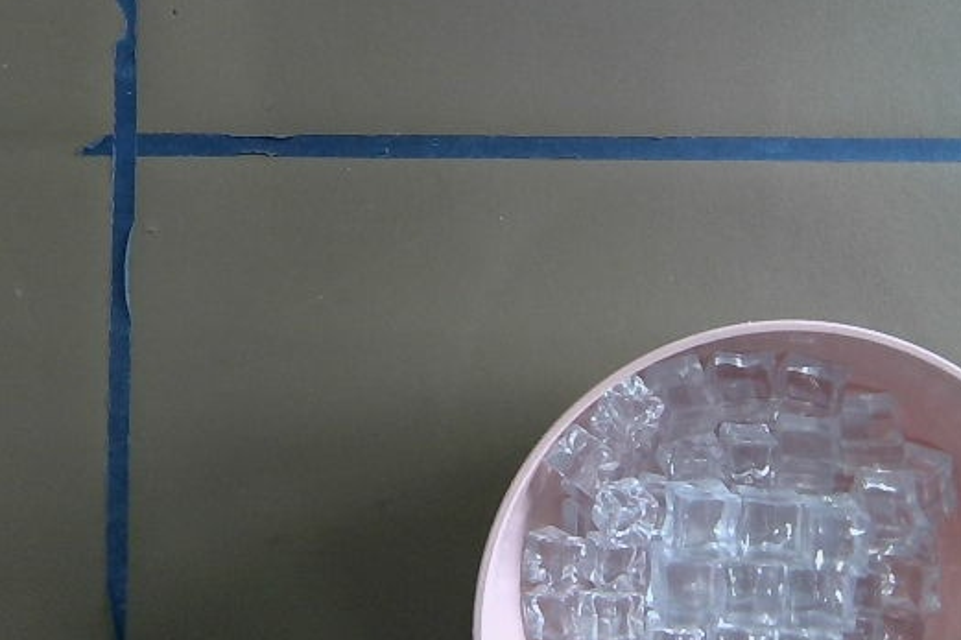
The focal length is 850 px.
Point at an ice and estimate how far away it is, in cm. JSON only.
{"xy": [583, 458], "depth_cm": 31.2}
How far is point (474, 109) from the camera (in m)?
0.369
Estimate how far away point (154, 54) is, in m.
0.372
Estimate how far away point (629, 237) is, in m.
0.367
